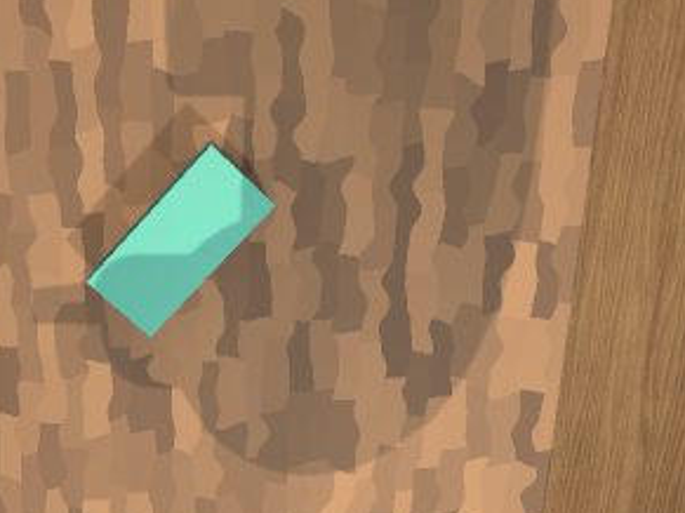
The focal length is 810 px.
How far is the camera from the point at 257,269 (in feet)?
1.349

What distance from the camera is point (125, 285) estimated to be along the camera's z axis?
1.215 feet

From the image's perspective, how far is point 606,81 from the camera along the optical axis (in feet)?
3.727

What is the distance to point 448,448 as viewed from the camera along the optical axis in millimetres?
451

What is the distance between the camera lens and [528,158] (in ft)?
1.400

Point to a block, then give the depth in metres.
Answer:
(180, 238), 0.371 metres

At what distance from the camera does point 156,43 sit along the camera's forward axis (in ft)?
1.248
